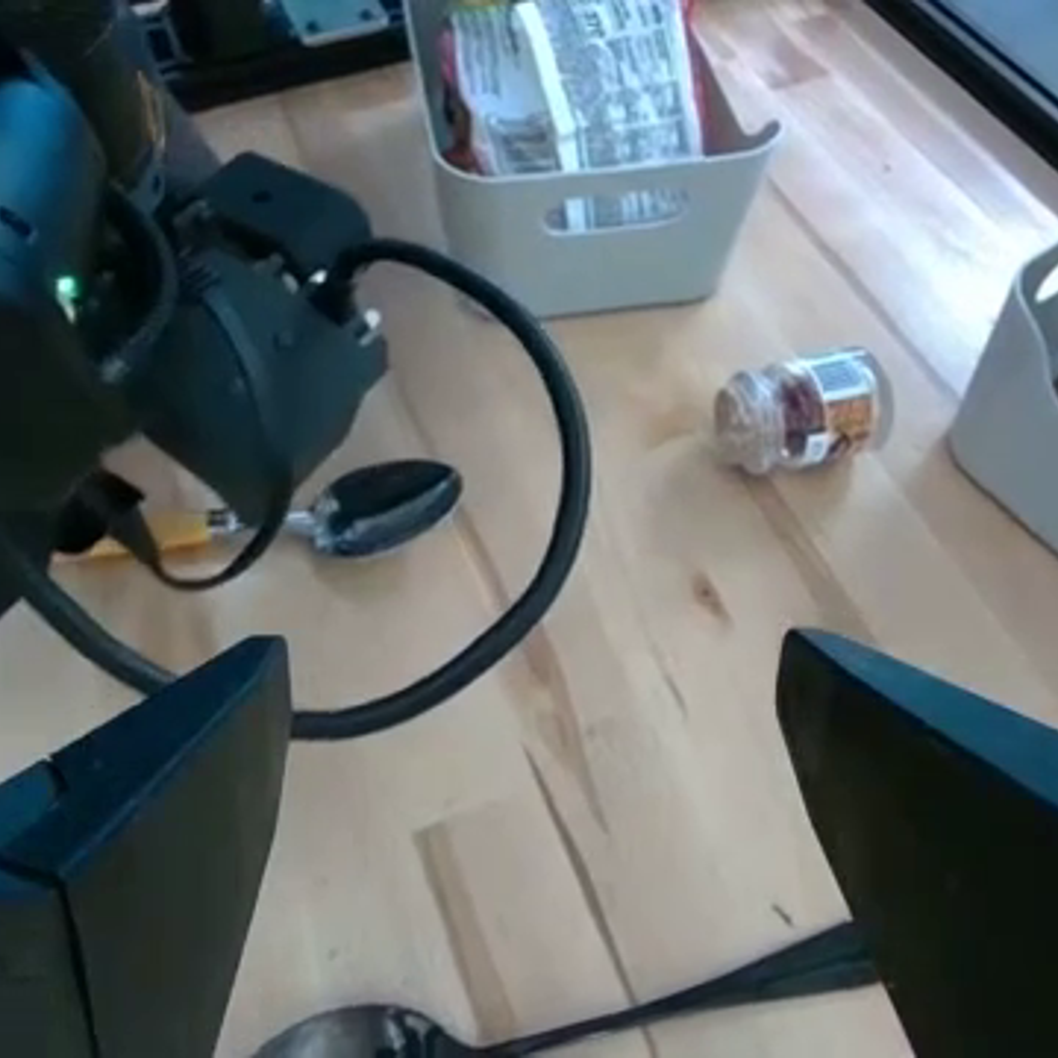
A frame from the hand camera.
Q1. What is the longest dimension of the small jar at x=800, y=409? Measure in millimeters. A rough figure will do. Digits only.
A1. 63

